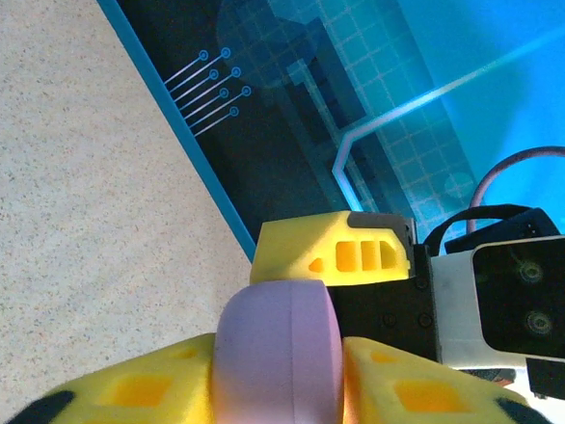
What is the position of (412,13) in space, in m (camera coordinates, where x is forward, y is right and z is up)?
(0.560, 0.193, 0.296)

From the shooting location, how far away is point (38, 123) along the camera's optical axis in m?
0.419

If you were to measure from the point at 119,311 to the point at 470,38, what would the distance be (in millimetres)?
602

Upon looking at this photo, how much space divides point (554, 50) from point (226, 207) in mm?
568

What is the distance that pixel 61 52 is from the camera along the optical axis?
0.494 m

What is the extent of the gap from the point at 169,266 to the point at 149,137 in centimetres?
21.4

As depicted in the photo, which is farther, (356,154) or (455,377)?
(356,154)

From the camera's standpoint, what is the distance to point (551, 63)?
0.536m

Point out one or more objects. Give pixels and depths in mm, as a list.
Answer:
- pale purple charging case [279,374]: 73 mm

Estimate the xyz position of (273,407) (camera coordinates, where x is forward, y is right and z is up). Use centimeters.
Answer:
(7.1, -0.2, -3.8)

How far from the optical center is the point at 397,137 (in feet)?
2.045

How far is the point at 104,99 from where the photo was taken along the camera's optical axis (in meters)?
0.531

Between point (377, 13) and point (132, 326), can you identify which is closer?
point (132, 326)

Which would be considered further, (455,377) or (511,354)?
(511,354)

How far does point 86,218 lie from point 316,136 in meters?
0.392

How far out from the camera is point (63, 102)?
0.463 m

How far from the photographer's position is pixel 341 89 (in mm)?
621

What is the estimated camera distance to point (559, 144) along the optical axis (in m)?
0.565
